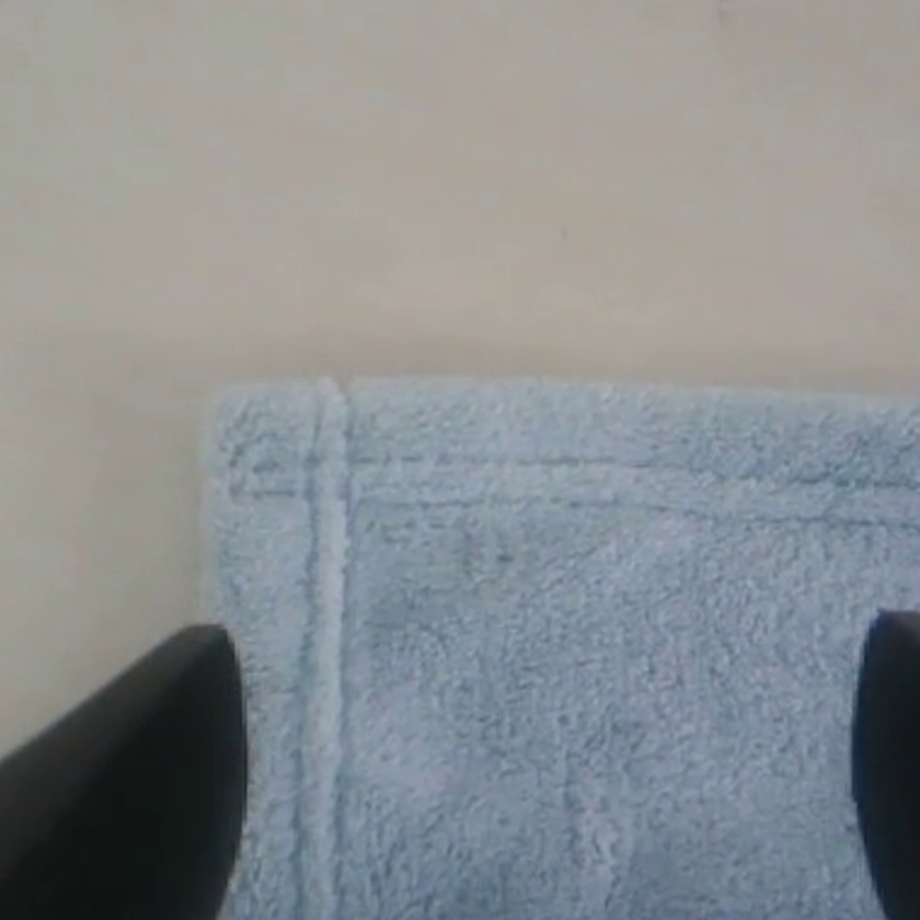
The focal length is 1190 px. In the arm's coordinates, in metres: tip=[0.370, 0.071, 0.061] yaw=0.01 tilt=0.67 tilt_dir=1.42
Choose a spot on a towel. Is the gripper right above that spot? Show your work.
Towel: pixel (630, 691)
Going straight down, the gripper lands at: (500, 781)
Offset right in the picture ≈ 0.021 m
Offset up in the picture ≈ 0.015 m
Picture right, in the arm's axes = (cos(yaw), sin(yaw)) = (cos(0.01), sin(0.01)) = (1.000, 0.010)
Picture up, in the arm's axes = (-sin(yaw), cos(yaw)) = (-0.010, 1.000)
Move = offset right × picture right + offset up × picture up = 0.021 × (1.000, 0.010) + 0.015 × (-0.010, 1.000) = (0.021, 0.015) m
Goal = tip + move = (0.370, 0.071) + (0.021, 0.015) = (0.391, 0.086) m
Distance to move = √(0.021² + 0.015²) = 0.026 m
Lined up (within 0.02 m)? 0.026 ≥ 0.02, so no
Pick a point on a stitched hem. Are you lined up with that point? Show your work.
Stitched hem: pixel (328, 645)
Going straight down, the gripper lands at: (500, 781)
Offset right in the picture ≈ -0.029 m
Offset up in the picture ≈ 0.021 m
Picture right, in the arm's axes = (cos(yaw), sin(yaw)) = (cos(0.01), sin(0.01)) = (1.000, 0.010)
Picture up, in the arm's axes = (-sin(yaw), cos(yaw)) = (-0.010, 1.000)
Move = offset right × picture right + offset up × picture up = -0.029 × (1.000, 0.010) + 0.021 × (-0.010, 1.000) = (-0.029, 0.021) m
Goal = tip + move = (0.370, 0.071) + (-0.029, 0.021) = (0.341, 0.092) m
Distance to move = √((-0.029)² + 0.021²) = 0.036 m
Lined up (within 0.02 m)? 0.036 ≥ 0.02, so no
